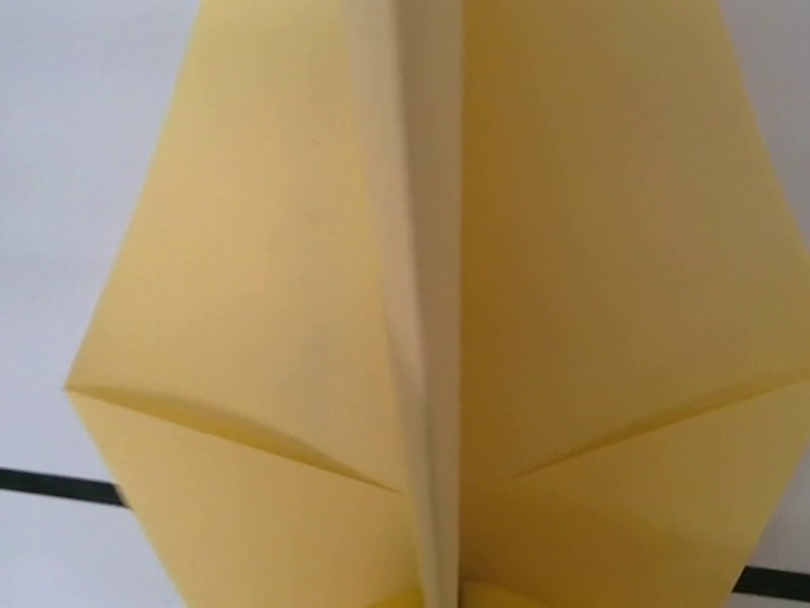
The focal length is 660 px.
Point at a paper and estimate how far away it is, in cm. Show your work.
Pixel: (464, 264)
Endpoints: (138, 205), (807, 441)
Size in the image = sqrt((807 - 138)^2 + (441 - 205)^2) = 709 px
True size: about 9.5 cm
Distance = focal length * true size / size in the image = 660 * 9.5 / 709 = 8.8 cm
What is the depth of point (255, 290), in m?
0.091
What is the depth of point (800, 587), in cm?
8.5
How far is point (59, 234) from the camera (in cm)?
10.0
